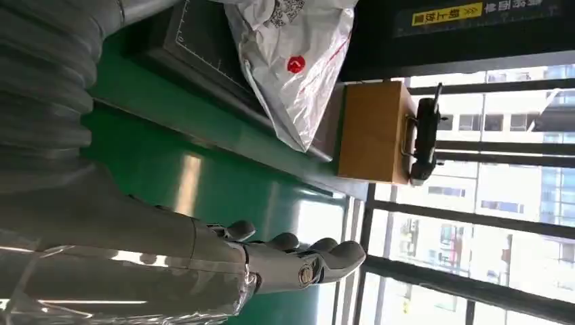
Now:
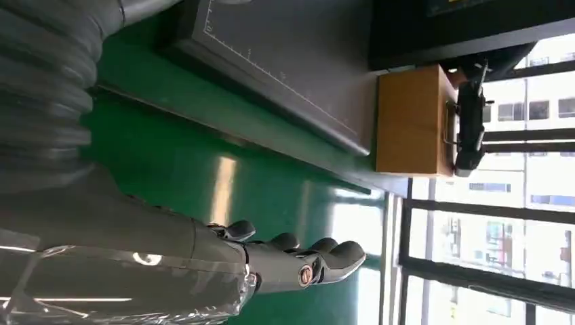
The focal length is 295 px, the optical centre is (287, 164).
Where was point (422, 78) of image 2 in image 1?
[386, 93]
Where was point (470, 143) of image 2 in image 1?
[423, 156]
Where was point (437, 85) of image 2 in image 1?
[398, 101]
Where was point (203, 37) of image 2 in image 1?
[174, 46]
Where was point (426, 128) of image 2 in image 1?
[386, 138]
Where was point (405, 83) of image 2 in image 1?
[370, 94]
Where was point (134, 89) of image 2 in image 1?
[102, 92]
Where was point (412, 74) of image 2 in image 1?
[377, 87]
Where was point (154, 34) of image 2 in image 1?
[125, 38]
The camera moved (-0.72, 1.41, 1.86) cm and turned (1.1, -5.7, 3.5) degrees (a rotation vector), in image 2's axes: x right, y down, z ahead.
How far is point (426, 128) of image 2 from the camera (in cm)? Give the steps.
Same point in image 1: (386, 138)
Lens distortion: small
With the camera's turn undone = (386, 138) rotated by (-1.1, 5.7, -3.5) degrees = (418, 136)
Disparity in x = 418 − 426 = -8 px, too small to triangulate
Depth by eye ≈ 56.8 cm
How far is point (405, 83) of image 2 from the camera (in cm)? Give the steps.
Same point in image 1: (370, 94)
Lens distortion: small
With the camera's turn undone = (370, 94) rotated by (-1.1, 5.7, -3.5) degrees = (398, 92)
Disparity in y = 92 − 83 = 9 px, too small to triangulate
Depth by eye ≈ 59.0 cm
